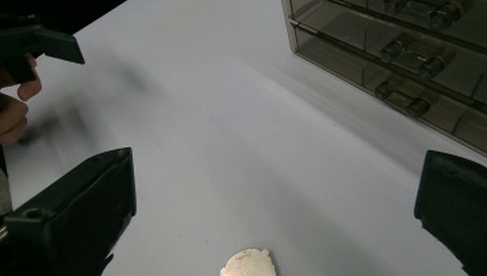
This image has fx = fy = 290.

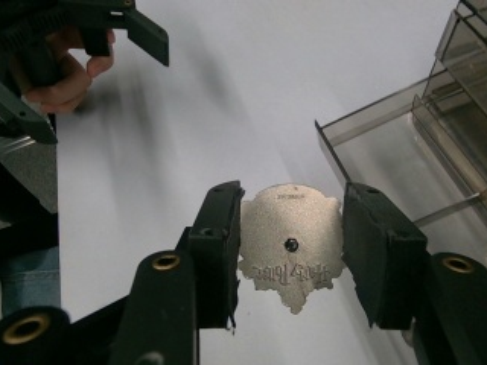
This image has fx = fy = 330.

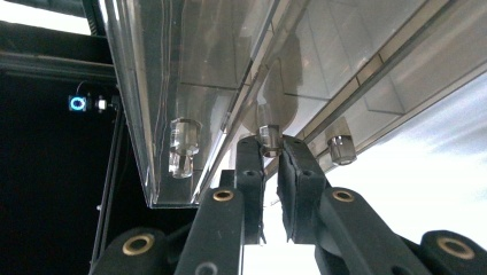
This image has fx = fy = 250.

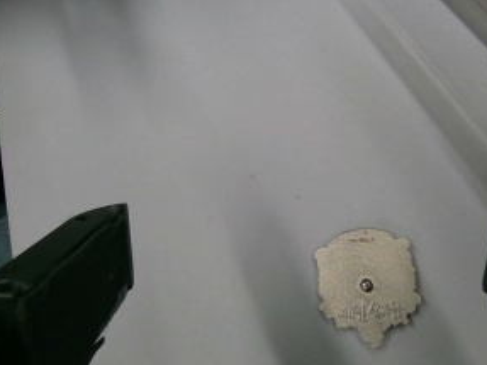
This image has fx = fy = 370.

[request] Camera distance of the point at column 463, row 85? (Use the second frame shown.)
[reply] The point at column 463, row 85 appears at a camera distance of 18.0 cm.
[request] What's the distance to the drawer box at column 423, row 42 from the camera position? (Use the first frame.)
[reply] The estimated depth of the drawer box at column 423, row 42 from the camera is 16.3 cm.
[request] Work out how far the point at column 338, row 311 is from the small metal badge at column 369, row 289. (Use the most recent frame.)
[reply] The distance separating the point at column 338, row 311 and the small metal badge at column 369, row 289 is roughly 1.3 cm.
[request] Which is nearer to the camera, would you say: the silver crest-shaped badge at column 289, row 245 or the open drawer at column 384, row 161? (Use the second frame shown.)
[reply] Of the silver crest-shaped badge at column 289, row 245 and the open drawer at column 384, row 161, the lower depth value goes to the silver crest-shaped badge.
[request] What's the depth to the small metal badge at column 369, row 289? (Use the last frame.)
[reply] The distance from the camera to the small metal badge at column 369, row 289 is 12.7 cm.
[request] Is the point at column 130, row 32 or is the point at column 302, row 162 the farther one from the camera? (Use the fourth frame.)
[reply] Out of the point at column 130, row 32 and the point at column 302, row 162, the one further from the camera is the point at column 130, row 32.
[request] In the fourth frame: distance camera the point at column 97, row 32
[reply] The point at column 97, row 32 appears at a camera distance of 22.1 cm.
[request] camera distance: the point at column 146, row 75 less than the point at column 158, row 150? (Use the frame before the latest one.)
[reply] Yep
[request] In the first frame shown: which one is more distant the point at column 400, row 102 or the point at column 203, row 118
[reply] Of the point at column 400, row 102 and the point at column 203, row 118, the one sitting further away is the point at column 203, row 118.
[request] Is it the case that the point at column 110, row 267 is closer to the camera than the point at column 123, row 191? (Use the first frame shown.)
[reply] Nope
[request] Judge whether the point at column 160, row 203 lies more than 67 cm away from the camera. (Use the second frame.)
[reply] Nope
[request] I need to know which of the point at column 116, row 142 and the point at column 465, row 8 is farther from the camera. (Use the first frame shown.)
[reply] Of the point at column 116, row 142 and the point at column 465, row 8, the one sitting further away is the point at column 116, row 142.
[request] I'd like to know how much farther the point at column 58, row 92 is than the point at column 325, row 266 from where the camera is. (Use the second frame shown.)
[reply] The front-to-back separation from the point at column 325, row 266 back to the point at column 58, row 92 is 19.3 cm.
